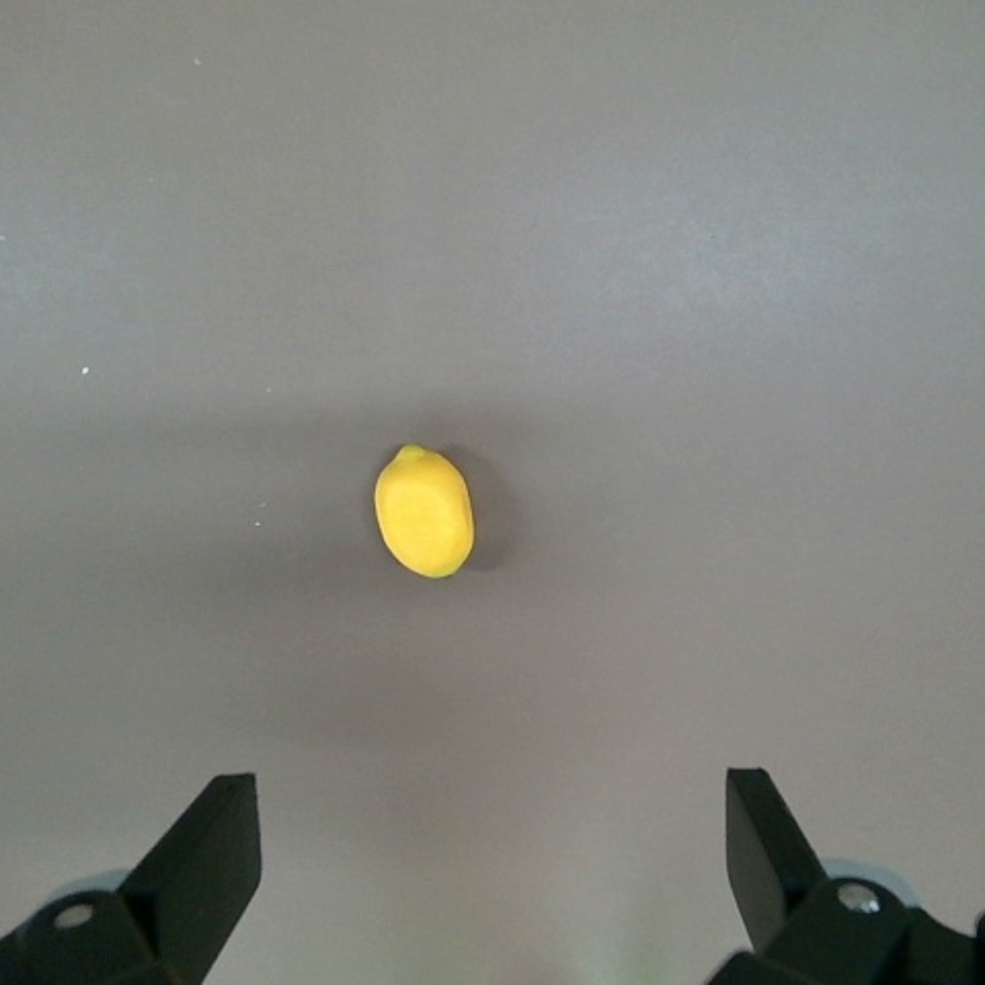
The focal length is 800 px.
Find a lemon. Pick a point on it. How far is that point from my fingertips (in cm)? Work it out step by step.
Where the fingertips would meet: at (492, 784), depth ≈ 16.4 cm
Lemon: at (423, 503), depth ≈ 51.4 cm
Forward = object depth - fingertip depth = 51.4 - 16.4 = 35.0 cm
Right of the fingertips ≈ -6.7 cm
Down from the fingertips ≈ -5.5 cm
Total distance = √(forward² + right² + down²) = √(35.0² + (-6.7)² + (-5.5)²) = 36.1 cm
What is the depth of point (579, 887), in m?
0.634
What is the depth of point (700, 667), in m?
0.588
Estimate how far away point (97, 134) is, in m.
0.522
